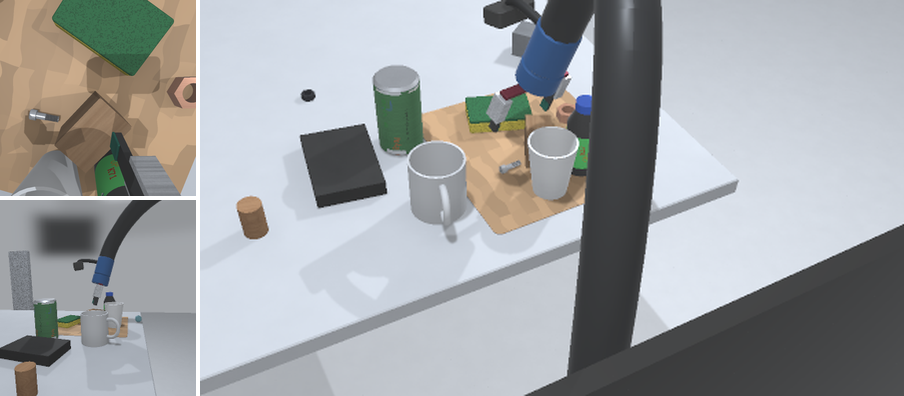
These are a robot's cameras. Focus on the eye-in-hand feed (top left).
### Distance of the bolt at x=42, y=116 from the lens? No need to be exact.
around 199 millimeters

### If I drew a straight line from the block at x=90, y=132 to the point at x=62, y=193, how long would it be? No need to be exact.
around 53 millimeters

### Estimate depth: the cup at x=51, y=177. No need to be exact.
around 146 millimeters

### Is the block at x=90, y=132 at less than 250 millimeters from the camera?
yes

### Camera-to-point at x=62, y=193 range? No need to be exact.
around 133 millimeters

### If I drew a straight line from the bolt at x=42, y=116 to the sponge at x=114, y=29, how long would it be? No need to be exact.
around 119 millimeters

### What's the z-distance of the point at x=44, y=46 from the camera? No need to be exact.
around 198 millimeters

